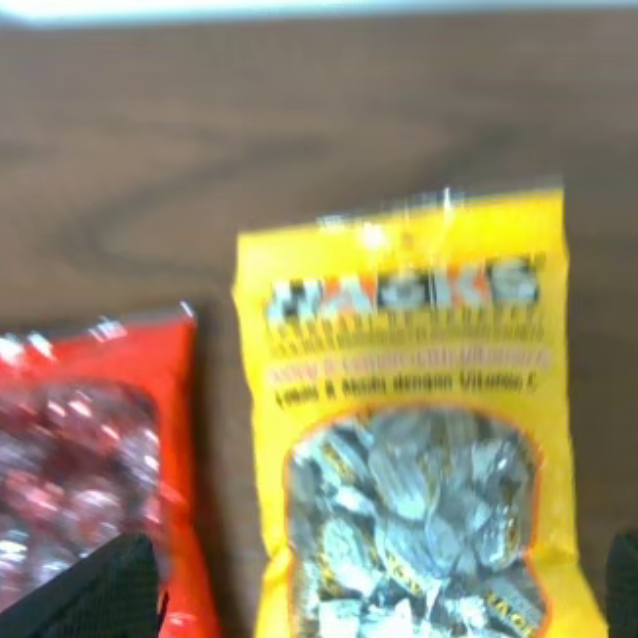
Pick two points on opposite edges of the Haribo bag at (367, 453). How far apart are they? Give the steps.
True size ~ 9.4 cm
Endpoints: (256, 457), (569, 446)
Size in pixels = sqrt((569 - 256)**2 + (457 - 446)**2) = 313 px
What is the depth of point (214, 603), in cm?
20.3
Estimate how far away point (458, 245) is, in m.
0.211
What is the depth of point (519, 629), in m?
0.171
